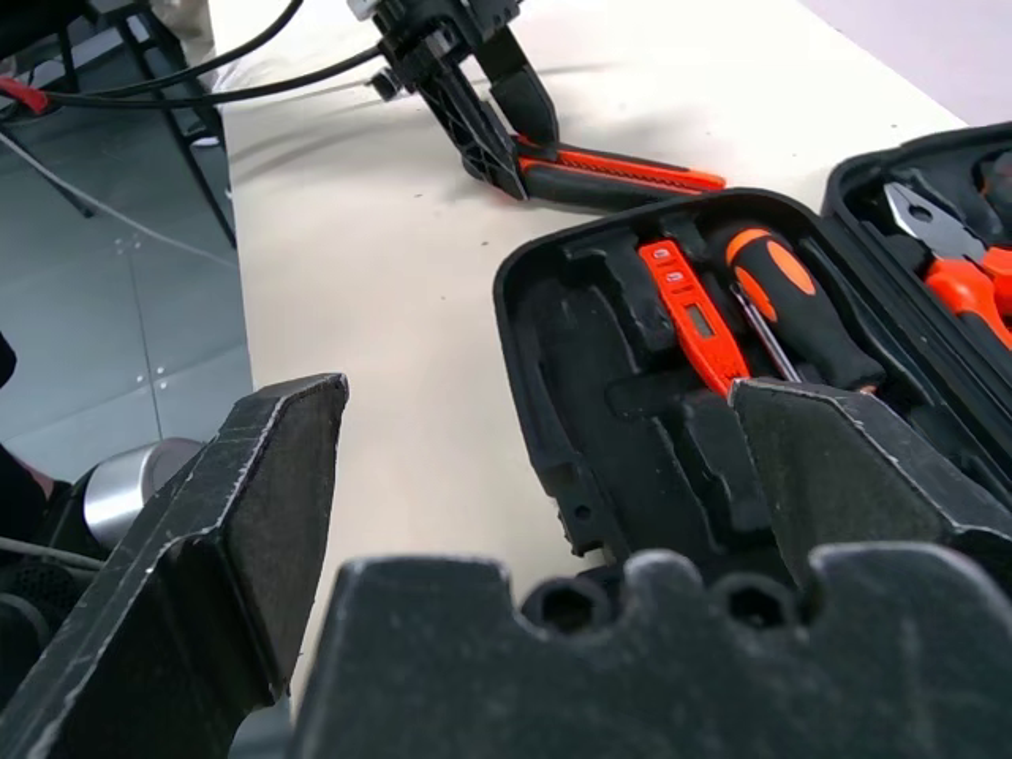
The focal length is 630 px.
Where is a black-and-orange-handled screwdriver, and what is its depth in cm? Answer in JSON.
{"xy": [781, 288], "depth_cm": 24.0}
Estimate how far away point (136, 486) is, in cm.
35.7
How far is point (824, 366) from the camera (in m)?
0.222
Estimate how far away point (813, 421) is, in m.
0.078
